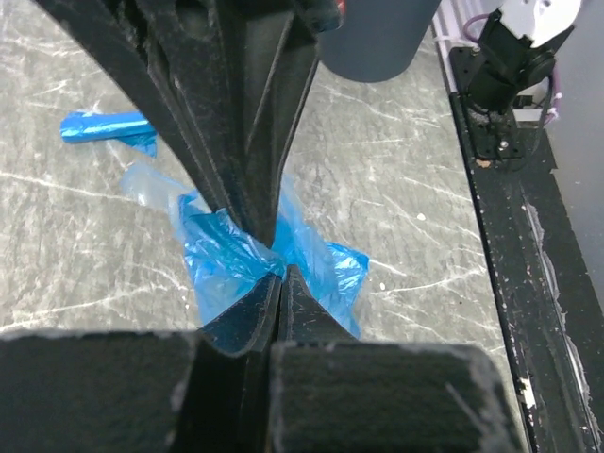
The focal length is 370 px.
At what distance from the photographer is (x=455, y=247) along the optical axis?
0.46 m

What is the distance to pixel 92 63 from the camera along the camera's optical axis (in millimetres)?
542

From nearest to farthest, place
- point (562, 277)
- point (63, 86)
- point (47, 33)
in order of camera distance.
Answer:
point (562, 277) < point (63, 86) < point (47, 33)

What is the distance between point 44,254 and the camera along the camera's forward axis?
17.12 inches

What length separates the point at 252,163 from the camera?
117 mm

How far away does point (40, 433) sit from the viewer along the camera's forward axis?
0.096ft

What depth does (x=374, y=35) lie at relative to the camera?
0.47 metres

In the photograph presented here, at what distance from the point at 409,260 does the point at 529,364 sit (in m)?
0.17

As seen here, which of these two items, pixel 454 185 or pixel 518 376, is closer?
pixel 518 376

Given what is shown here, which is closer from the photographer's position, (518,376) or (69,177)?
(518,376)

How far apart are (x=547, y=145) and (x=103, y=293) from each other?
0.61 m

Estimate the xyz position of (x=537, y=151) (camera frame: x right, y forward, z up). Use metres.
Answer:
(0.332, 0.513, 0.109)

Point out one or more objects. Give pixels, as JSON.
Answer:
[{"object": "blue film", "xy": [222, 260]}]

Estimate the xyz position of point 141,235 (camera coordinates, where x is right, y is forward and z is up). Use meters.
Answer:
(-0.194, 0.448, -0.008)

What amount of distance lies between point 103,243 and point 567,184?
60.8 cm

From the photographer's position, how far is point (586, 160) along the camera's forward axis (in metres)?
0.51

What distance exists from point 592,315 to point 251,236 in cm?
48.1

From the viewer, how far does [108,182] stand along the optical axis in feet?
1.55
